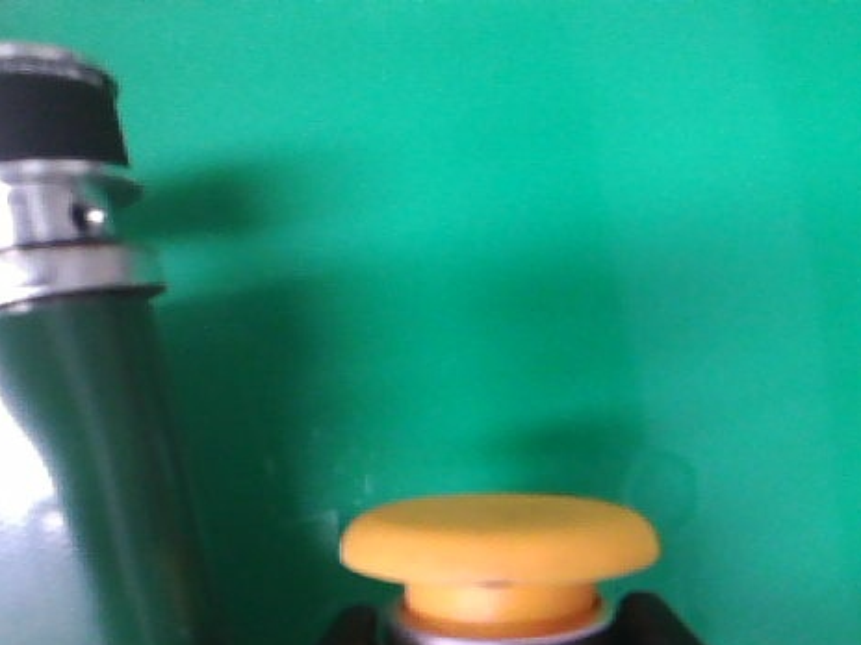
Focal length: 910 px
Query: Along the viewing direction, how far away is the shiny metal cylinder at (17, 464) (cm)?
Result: Somewhere near 10.0 cm.
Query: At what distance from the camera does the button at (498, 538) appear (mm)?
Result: Around 101 mm.
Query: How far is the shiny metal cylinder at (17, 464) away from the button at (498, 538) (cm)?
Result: My estimate is 5.3 cm.
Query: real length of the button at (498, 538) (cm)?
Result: I make the button at (498, 538) about 3.7 cm.
